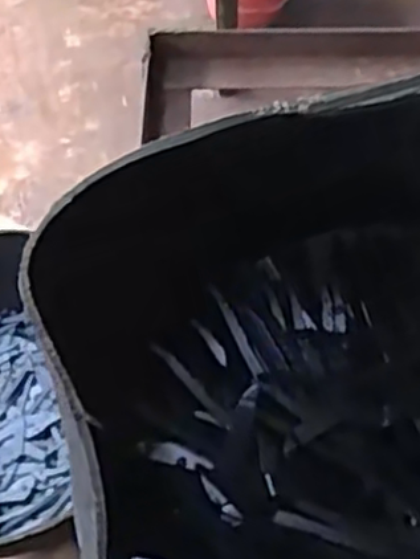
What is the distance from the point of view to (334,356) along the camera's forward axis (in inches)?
20.17

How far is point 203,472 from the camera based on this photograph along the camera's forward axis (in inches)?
18.93

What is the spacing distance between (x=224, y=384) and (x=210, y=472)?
5.0 cm

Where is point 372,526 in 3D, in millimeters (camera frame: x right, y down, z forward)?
(88, 130, 465)

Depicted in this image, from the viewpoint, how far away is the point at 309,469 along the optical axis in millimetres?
475

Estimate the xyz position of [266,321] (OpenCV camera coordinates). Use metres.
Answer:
(0.036, 0.025, 0.524)

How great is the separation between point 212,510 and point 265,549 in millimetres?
35

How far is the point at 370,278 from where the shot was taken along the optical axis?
0.580 meters

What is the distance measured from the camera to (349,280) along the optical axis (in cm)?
58.2

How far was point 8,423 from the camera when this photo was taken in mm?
1160

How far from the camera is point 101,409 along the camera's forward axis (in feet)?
1.726

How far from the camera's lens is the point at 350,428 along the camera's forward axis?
1.583ft

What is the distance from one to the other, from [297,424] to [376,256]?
149mm

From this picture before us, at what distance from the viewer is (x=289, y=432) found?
477 mm

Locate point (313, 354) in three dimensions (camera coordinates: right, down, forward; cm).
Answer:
(6.4, 4.5, 51.9)
